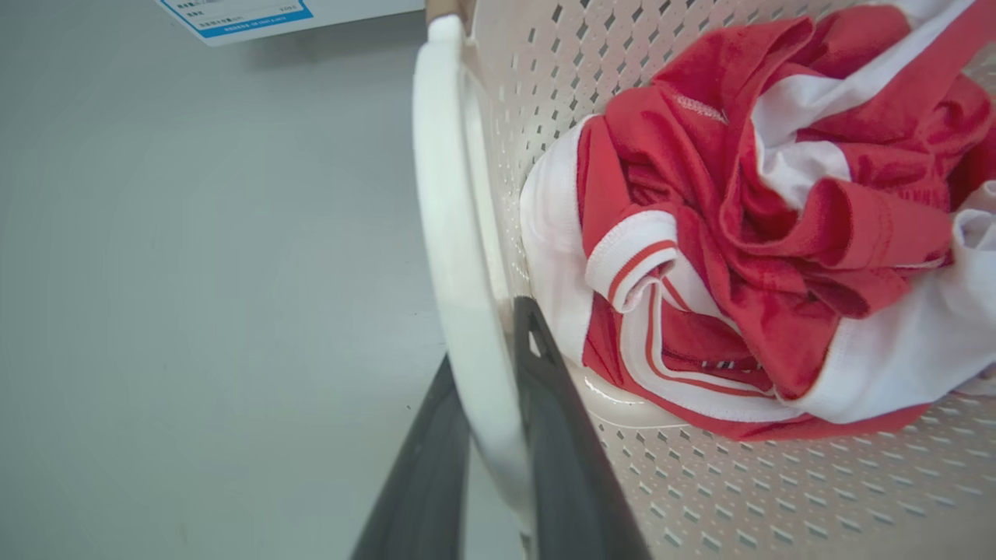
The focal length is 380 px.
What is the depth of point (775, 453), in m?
0.18
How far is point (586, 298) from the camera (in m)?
0.17
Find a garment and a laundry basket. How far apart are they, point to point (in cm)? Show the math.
Garment: pixel (745, 238), depth ≈ 16.2 cm
Laundry basket: pixel (596, 40), depth ≈ 16.0 cm
Difference in the image plane ≈ 10.6 cm
Depth difference = 16.2 - 16.0 = 0.2 cm
Distance = √(difference in the image plane² + depth difference²) = √(10.6² + 0.2²) = 10.6 cm
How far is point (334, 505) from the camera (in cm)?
22.7
